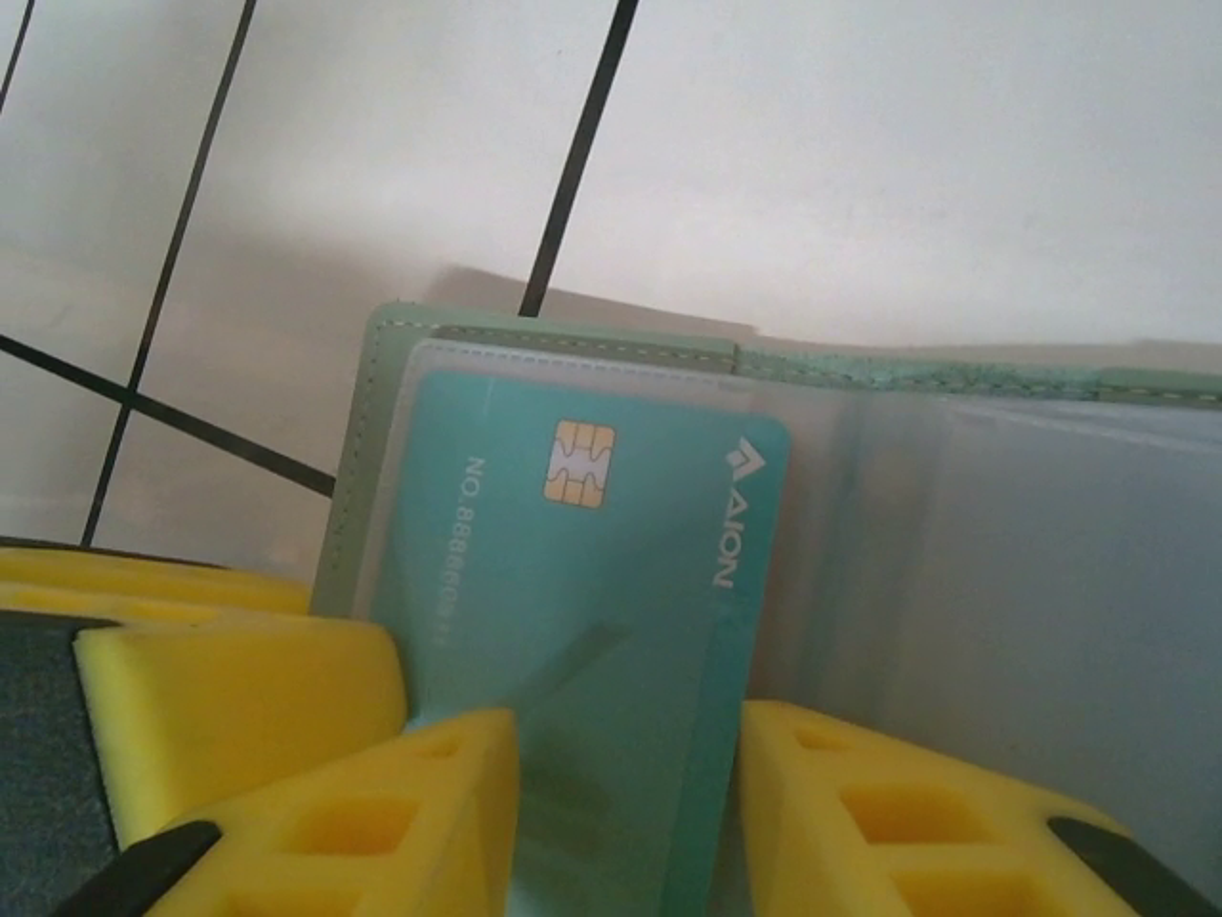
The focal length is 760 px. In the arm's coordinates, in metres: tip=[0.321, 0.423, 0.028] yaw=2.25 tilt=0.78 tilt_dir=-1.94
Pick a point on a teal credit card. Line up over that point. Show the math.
Teal credit card: at (592, 554)
Going straight down, the gripper lands at: (627, 744)
Error right in the picture: about -0.003 m
Error up in the picture: about 0.024 m
Picture right, in the arm's axes = (cos(yaw), sin(yaw)) = (cos(2.25), sin(2.25)) = (-0.628, 0.778)
Picture up, in the arm's axes = (-sin(yaw), cos(yaw)) = (-0.778, -0.628)
Move = error right * picture right + error up * picture up = -0.003 * (-0.628, 0.778) + 0.024 * (-0.778, -0.628) = (-0.017, -0.017) m
New position = tip + move = (0.321, 0.423) + (-0.017, -0.017) = (0.304, 0.406) m
Distance to move = sqrt((-0.017)^2 + (-0.017)^2) = 0.024 m
Already lined up (within 0.02 m)? 0.024 >= 0.02, so no
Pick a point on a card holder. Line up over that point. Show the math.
Card holder: at (993, 535)
Going straight down, the gripper lands at: (627, 744)
Error right in the picture: about 0.043 m
Error up in the picture: about 0.024 m
Picture right, in the arm's axes = (cos(yaw), sin(yaw)) = (cos(2.25), sin(2.25)) = (-0.628, 0.778)
Picture up, in the arm's axes = (-sin(yaw), cos(yaw)) = (-0.778, -0.628)
Move = error right * picture right + error up * picture up = 0.043 * (-0.628, 0.778) + 0.024 * (-0.778, -0.628) = (-0.046, 0.018) m
New position = tip + move = (0.321, 0.423) + (-0.046, 0.018) = (0.275, 0.441) m
Distance to move = sqrt((-0.046)^2 + 0.018^2) = 0.049 m
Already lined up (within 0.02 m)? 0.049 >= 0.02, so no
